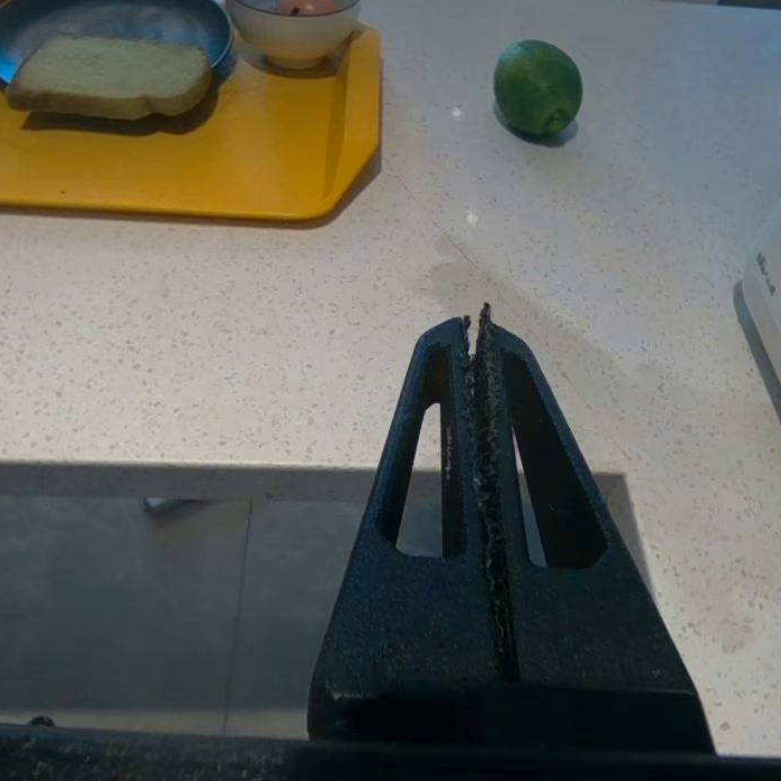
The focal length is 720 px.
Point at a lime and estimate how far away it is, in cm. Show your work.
Location: (537, 75)
Edge pixels: (538, 40), (538, 137)
Size in pixels = 137 − 40 = 97 px
Physical size ≈ 7.3 cm
Depth = focal length × physical size / size in pixels = 720 × 7.3 / 97 = 54.2 cm
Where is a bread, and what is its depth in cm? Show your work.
Location: (115, 78)
Edge pixels: (17, 72), (209, 85)
Size in pixels = √((209 − 17)² + (85 − 72)²) = 192 px
Physical size ≈ 13.8 cm
Depth = focal length × physical size / size in pixels = 720 × 13.8 / 192 = 51.8 cm
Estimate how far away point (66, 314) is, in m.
0.432
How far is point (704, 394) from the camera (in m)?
0.437
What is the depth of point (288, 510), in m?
1.321
